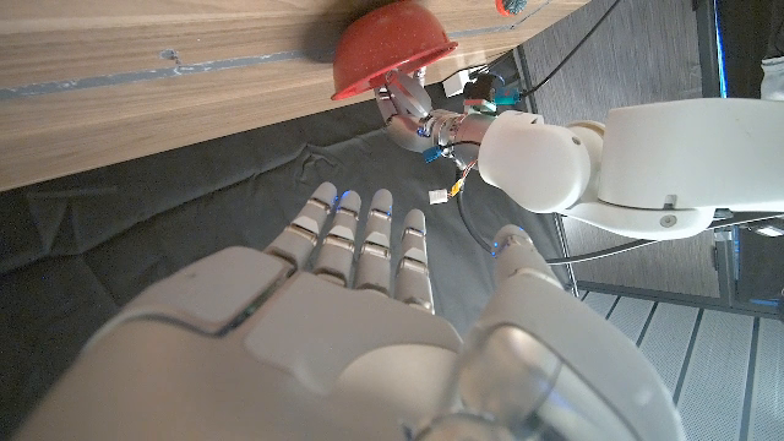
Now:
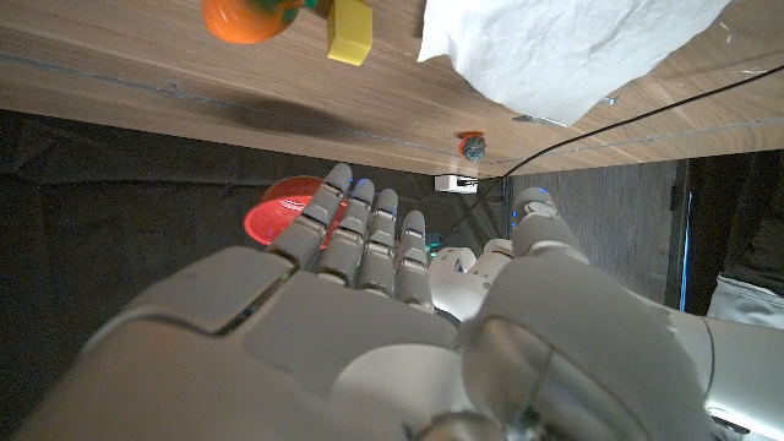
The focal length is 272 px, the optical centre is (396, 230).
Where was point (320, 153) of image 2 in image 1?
[327, 101]
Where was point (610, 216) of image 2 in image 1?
[624, 50]
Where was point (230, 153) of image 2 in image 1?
[239, 142]
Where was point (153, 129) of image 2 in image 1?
[154, 147]
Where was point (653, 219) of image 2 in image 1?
[674, 31]
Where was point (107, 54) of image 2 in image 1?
[85, 30]
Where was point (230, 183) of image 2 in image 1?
[253, 174]
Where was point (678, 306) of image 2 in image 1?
hidden
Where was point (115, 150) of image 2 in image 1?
[128, 188]
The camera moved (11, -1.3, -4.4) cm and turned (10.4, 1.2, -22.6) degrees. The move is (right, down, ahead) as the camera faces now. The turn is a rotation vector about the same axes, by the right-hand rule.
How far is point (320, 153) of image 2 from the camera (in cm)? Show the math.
Match in image 1: (327, 101)
Lens distortion: small, but non-square pixels can throw off triangulation
Depth ≈ 64.0 cm
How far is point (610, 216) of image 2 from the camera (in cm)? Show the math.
Match in image 1: (624, 50)
Lens distortion: small, but non-square pixels can throw off triangulation
Depth ≈ 164.2 cm
